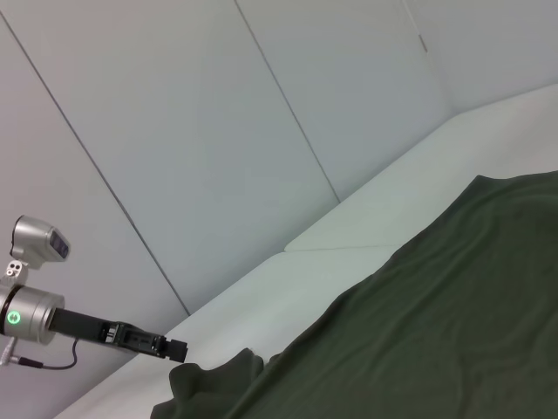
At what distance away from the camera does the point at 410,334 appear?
0.491 meters

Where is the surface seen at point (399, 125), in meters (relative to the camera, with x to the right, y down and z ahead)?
(0.270, -0.203, 1.232)

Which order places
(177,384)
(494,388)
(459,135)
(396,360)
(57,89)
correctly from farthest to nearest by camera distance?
(459,135) > (57,89) > (177,384) > (396,360) > (494,388)

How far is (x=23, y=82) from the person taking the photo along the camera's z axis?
0.883 meters

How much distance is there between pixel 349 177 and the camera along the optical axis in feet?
3.790

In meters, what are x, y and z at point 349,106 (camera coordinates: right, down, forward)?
(0.145, -0.232, 1.166)

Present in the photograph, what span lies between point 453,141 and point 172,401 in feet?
2.441

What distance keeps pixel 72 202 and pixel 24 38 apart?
0.281 meters

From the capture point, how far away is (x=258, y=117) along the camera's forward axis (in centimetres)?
106.5

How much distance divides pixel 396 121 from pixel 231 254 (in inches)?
19.97

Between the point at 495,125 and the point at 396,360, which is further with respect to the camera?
the point at 495,125

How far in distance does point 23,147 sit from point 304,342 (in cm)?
59.5

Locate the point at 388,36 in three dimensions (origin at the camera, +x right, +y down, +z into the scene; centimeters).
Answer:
(24.0, -40.3, 121.9)

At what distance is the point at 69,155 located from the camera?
91.0 centimetres

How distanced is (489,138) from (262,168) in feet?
1.401

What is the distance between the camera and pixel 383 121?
1209mm

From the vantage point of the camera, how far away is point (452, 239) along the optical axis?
2.097 ft

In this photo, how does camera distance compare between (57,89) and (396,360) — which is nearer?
(396,360)

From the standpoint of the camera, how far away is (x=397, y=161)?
1.184 metres

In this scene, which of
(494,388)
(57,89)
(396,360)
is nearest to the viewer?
(494,388)

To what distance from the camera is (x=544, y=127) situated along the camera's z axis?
85.1 centimetres

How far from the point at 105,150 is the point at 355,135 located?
0.532 m
